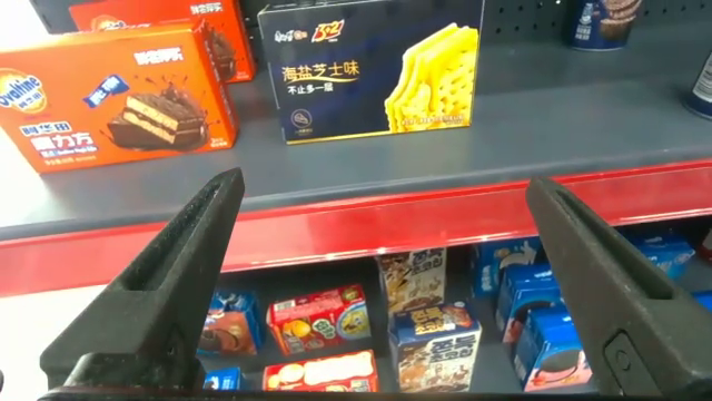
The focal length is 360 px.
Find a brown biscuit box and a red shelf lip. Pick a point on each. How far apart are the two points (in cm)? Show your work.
Brown biscuit box: at (412, 269), depth ≈ 60.1 cm
Red shelf lip: at (369, 226), depth ≈ 25.9 cm
Gap across the image ≈ 12.4 cm
Depth gap = 60.1 - 25.9 = 34.2 cm
Total distance = √(gap across the image² + depth gap²) = √(12.4² + 34.2²) = 36.4 cm
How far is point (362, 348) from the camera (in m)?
0.62
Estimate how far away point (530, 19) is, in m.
0.47
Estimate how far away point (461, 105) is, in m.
0.30
